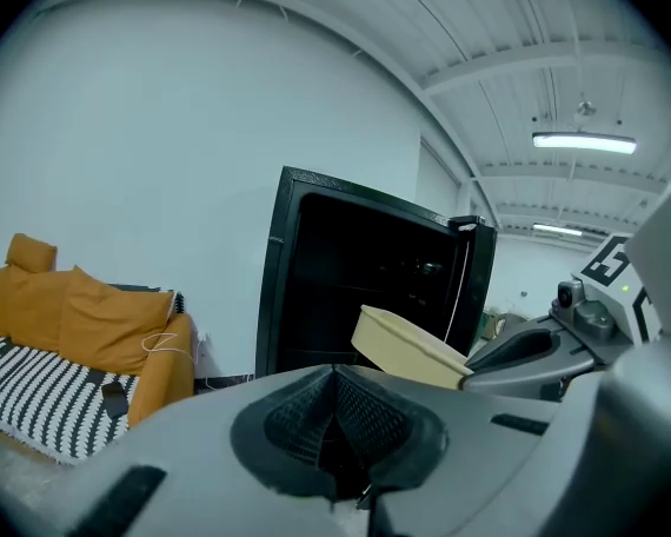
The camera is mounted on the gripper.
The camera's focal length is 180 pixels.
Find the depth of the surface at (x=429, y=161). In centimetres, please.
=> 179.8 centimetres
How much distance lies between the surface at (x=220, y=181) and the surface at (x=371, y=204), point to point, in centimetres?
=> 78.5 centimetres
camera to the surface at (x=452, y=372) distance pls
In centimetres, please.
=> 12.7 centimetres
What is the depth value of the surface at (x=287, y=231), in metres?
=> 0.241 metres
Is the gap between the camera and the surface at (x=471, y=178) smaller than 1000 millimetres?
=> no
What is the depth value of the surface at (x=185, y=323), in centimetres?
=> 64.7 centimetres
